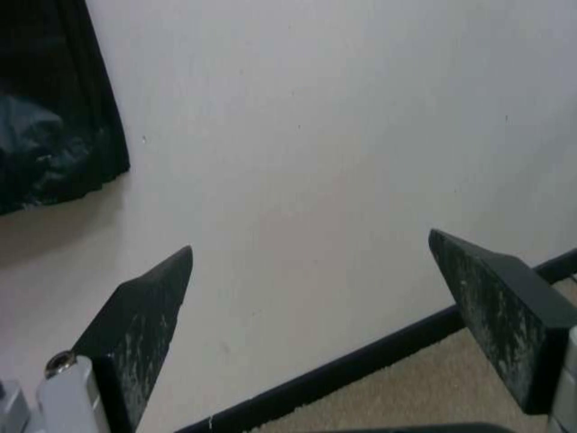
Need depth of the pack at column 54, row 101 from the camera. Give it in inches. 13.4
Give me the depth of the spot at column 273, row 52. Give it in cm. 45.0
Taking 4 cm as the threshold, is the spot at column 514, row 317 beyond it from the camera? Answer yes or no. yes
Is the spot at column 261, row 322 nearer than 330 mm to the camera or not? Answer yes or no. no
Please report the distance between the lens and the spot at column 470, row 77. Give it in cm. 57.9
